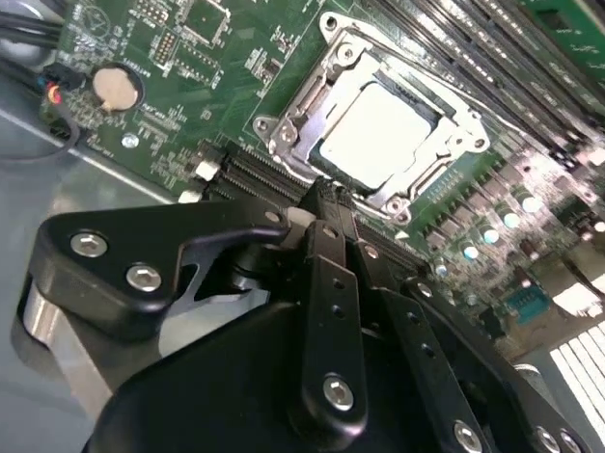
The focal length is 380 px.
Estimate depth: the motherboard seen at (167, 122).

It's about 7.5 inches away.

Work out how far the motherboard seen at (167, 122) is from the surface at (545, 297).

Around 9.7 inches, point to point.

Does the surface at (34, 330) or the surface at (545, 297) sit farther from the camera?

I'd go with the surface at (545, 297).

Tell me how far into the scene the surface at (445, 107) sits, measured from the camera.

About 7.1 inches from the camera.

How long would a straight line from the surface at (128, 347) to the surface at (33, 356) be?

They're about 1.0 inches apart.

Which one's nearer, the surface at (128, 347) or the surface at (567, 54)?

Going with the surface at (128, 347).

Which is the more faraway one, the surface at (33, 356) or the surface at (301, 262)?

The surface at (301, 262) is more distant.

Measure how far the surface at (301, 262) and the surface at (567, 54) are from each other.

They're about 6.1 inches apart.

